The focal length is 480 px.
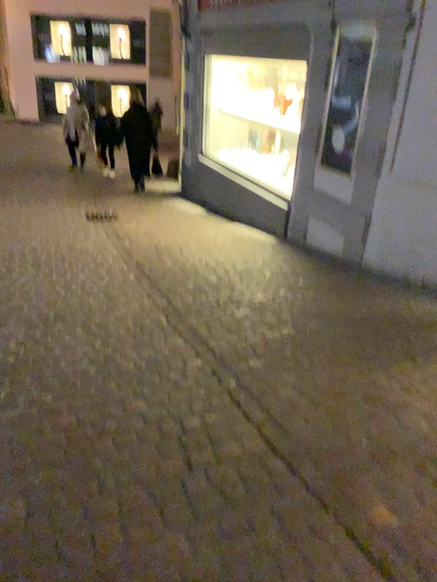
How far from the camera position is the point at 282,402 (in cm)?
225

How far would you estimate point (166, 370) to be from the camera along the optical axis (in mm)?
2496

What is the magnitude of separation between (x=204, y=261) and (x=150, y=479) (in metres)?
2.32

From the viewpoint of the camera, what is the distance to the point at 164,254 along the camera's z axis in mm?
4031

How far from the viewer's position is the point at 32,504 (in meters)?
1.57

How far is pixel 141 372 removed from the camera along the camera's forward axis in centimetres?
246

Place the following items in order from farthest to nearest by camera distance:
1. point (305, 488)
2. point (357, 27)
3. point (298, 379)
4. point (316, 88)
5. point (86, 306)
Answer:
point (316, 88) → point (357, 27) → point (86, 306) → point (298, 379) → point (305, 488)

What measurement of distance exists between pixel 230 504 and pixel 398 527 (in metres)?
0.56

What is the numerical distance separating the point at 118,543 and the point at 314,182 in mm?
3716

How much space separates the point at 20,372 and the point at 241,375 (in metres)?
1.10

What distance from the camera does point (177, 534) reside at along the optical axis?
4.90ft

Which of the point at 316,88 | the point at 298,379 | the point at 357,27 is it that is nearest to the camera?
the point at 298,379

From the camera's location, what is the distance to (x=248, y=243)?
4301 millimetres

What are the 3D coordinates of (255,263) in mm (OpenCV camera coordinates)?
(291, -163, 3756)

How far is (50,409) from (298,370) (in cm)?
123

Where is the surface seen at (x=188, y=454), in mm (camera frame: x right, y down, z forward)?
(-111, 657, 1862)

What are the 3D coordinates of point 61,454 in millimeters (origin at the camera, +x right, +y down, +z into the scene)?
(-588, 641, 1815)

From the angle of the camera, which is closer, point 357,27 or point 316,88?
point 357,27

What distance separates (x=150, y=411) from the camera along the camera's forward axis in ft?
6.98

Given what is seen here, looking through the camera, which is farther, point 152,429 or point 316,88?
point 316,88

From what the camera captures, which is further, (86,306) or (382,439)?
(86,306)

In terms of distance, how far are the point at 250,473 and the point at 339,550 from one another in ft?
1.37

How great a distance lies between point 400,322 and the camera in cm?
307
